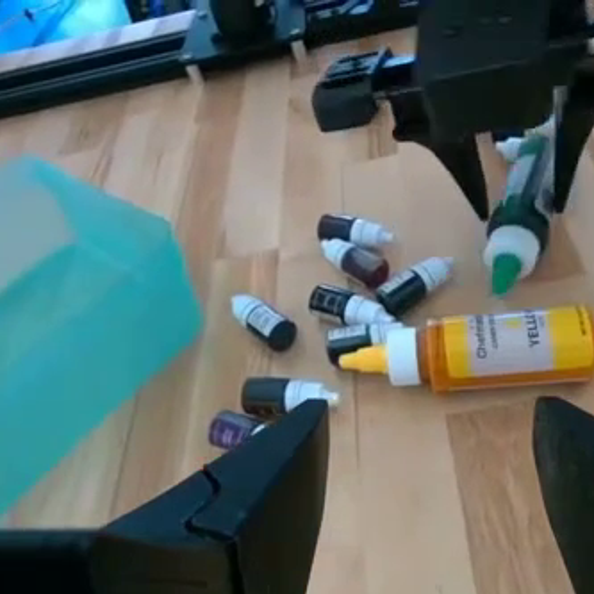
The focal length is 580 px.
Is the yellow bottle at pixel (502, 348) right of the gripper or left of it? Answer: That's right.
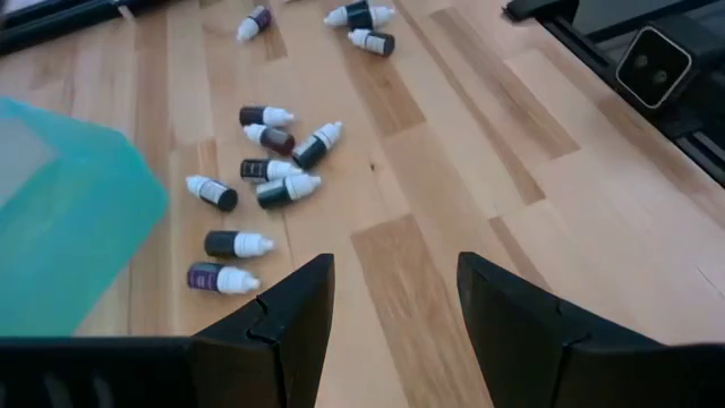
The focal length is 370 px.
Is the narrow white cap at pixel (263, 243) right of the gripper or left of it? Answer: That's left.
